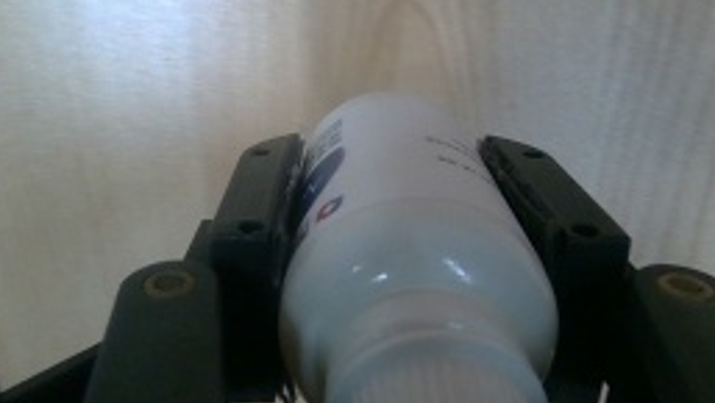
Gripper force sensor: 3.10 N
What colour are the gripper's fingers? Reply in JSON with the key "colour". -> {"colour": "black"}
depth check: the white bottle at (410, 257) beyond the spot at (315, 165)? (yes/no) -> No
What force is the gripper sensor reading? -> The gripper force sensor reads 3.10 N.
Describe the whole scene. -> A dark two-fingered gripper has its jaws on either side of a white bottle with a printed label. Behind it is a pale surface with a wood grain pattern, and light is reflecting off its upper left part.
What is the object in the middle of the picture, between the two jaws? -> It is a white bottle with printing on its side.
